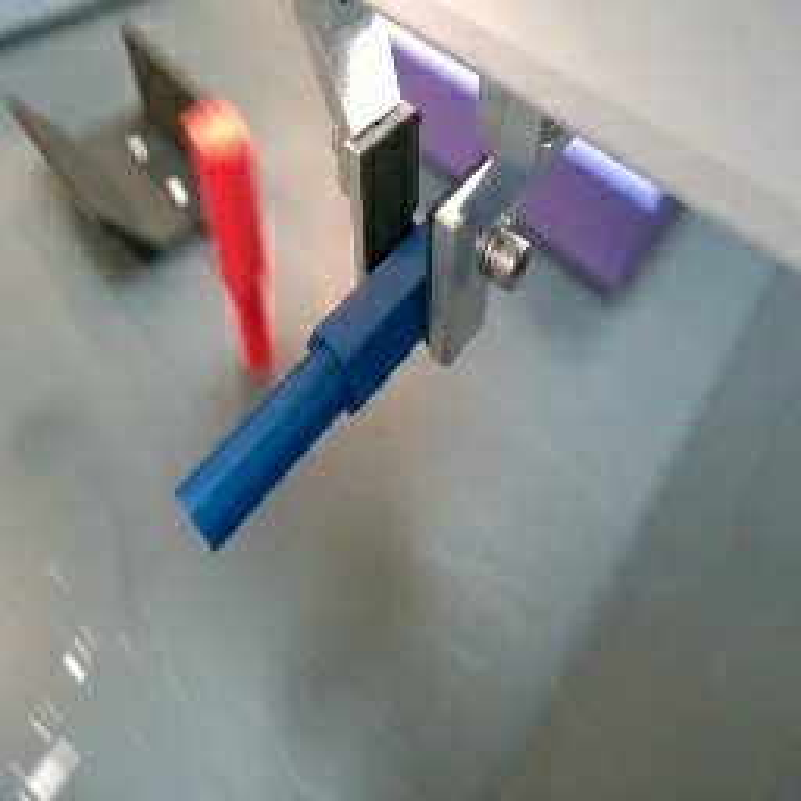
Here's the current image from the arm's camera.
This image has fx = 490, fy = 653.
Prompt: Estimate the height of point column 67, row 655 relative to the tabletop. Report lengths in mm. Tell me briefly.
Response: It's 0 mm up.

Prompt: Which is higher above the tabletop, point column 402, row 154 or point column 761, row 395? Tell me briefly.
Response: It's point column 402, row 154.

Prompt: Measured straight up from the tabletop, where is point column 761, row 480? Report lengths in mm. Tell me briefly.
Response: Its height is 35 mm.

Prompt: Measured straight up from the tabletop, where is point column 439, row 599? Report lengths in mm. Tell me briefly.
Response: It's 0 mm up.

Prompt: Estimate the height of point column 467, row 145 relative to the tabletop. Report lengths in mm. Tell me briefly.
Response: Its height is 26 mm.

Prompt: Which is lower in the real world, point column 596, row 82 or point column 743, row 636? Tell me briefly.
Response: Point column 743, row 636 is lower.

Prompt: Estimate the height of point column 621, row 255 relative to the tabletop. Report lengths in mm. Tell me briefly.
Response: It's 26 mm up.

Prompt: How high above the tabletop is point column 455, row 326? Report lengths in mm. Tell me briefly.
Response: Its height is 103 mm.

